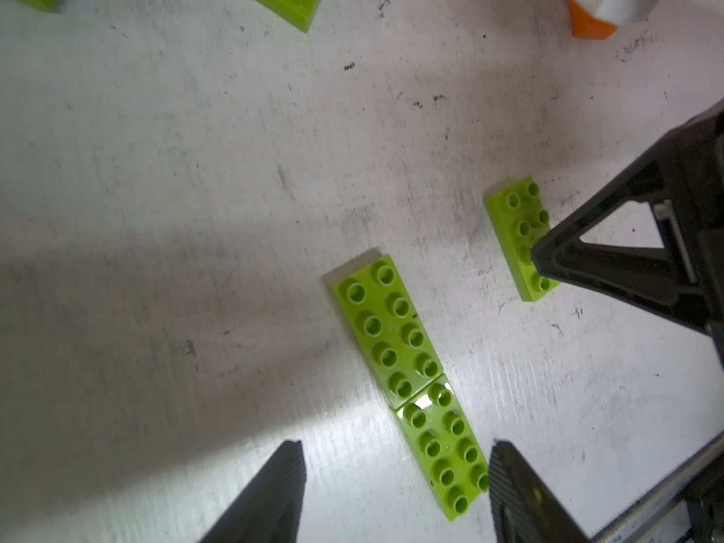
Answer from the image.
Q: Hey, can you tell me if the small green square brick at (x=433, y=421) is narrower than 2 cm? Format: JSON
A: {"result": false}
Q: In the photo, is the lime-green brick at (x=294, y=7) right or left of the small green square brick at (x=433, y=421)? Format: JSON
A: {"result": "left"}
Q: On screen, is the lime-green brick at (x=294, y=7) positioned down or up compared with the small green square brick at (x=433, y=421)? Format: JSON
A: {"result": "up"}
